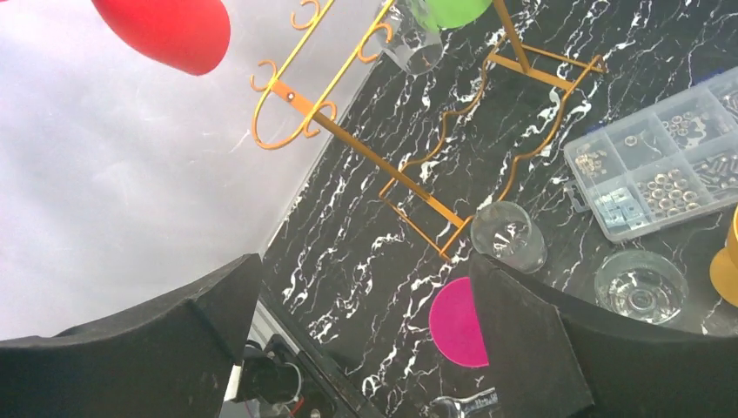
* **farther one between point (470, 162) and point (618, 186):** point (470, 162)
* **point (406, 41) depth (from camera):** 0.449m
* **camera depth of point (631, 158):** 0.423m
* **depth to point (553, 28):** 0.568m
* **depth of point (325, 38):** 0.781m
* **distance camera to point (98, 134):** 0.591m
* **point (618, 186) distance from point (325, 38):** 0.615m
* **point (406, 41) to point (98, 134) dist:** 0.501m
